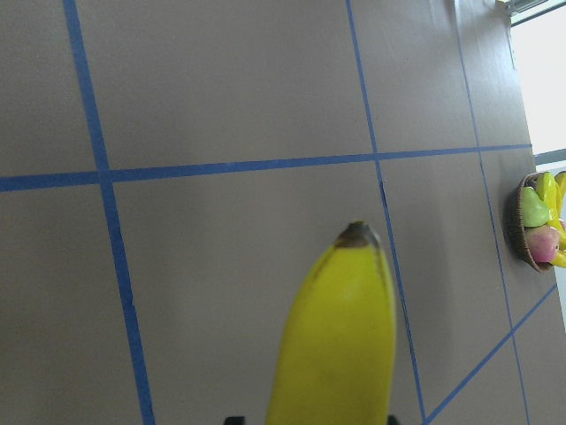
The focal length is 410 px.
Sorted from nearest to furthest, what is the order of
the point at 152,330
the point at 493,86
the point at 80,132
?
the point at 80,132 < the point at 152,330 < the point at 493,86

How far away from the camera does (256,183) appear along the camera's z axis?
43.8cm

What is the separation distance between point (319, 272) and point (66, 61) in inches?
11.23

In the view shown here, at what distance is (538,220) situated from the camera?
917 mm

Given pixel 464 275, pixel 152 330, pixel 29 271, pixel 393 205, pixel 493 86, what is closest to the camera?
pixel 29 271

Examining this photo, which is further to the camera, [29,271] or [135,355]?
[135,355]

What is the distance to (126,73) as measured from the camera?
35.1 centimetres

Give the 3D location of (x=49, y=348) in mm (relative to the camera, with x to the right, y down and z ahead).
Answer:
(-165, 94, 288)

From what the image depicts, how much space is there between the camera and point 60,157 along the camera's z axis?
30.8cm

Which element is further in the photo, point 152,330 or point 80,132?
point 152,330

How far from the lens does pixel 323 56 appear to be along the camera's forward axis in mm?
540

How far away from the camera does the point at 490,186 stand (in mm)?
889

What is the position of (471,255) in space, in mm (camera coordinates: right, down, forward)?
(362, 79, 786)

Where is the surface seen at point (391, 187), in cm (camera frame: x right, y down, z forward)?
(16.3, -4.0, 61.6)

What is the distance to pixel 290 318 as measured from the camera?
150 mm

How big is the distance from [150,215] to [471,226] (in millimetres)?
659

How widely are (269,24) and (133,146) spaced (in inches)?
9.30

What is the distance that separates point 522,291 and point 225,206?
84.0 centimetres

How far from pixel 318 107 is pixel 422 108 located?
0.278 m

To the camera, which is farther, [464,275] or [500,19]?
[500,19]

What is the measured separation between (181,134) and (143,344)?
18.8 cm

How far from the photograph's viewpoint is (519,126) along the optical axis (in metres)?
1.075

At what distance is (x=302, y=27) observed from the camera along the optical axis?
519 millimetres
